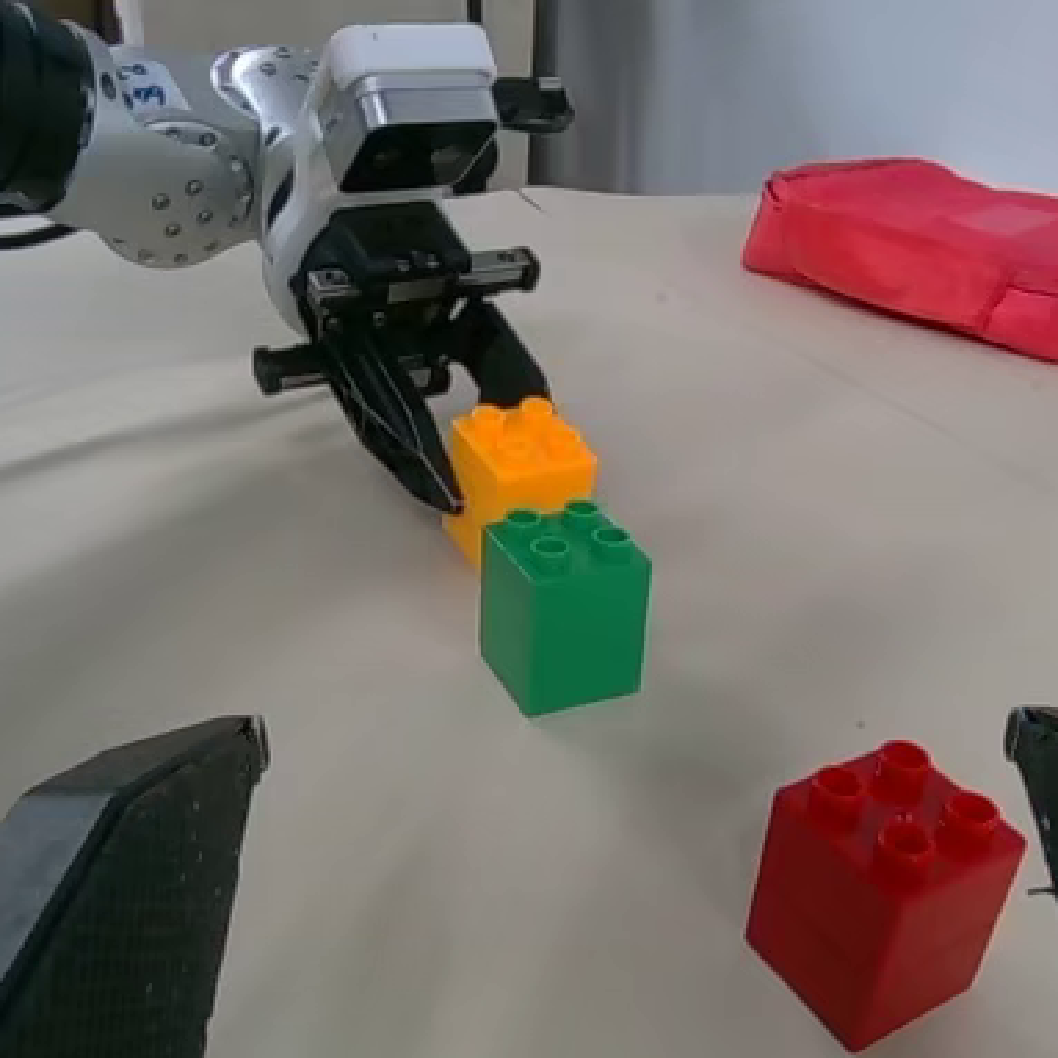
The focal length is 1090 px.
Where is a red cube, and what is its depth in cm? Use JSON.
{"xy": [888, 863], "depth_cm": 17.6}
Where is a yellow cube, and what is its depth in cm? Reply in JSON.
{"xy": [517, 457], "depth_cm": 29.4}
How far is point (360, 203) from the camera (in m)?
0.34
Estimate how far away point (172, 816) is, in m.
0.08
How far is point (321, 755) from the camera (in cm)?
25.2
